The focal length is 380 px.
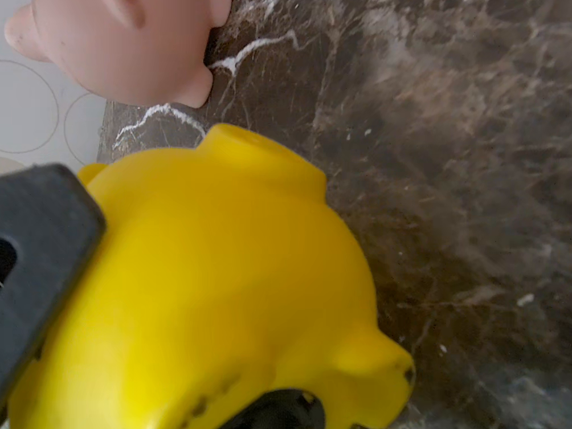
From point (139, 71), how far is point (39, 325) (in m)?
0.18

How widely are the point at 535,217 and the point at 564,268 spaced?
0.01 metres

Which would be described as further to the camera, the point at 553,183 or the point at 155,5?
the point at 155,5

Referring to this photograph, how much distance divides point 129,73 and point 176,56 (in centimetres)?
2.8

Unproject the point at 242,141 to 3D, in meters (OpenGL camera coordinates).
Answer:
(-0.011, 0.017, -0.094)

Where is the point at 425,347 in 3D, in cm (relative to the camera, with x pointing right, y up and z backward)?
(4.3, -3.8, -11.9)

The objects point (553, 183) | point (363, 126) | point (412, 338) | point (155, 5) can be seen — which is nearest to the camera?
point (553, 183)

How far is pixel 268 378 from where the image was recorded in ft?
0.24

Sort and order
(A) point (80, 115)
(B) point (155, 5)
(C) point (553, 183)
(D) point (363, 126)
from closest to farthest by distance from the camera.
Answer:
(C) point (553, 183), (D) point (363, 126), (B) point (155, 5), (A) point (80, 115)

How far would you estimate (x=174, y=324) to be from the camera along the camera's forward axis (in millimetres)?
69

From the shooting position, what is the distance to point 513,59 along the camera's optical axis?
0.11 meters

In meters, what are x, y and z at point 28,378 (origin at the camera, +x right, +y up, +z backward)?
(-0.051, -0.030, -0.072)

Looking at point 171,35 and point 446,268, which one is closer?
point 446,268

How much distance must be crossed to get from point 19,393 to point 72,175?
0.141 feet

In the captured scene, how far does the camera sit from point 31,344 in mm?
69

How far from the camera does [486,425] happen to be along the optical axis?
0.338ft

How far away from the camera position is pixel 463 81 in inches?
4.79

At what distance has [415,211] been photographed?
128 mm

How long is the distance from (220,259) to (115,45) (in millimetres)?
177

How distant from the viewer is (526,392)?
3.85 inches

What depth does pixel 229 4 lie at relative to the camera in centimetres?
24.4
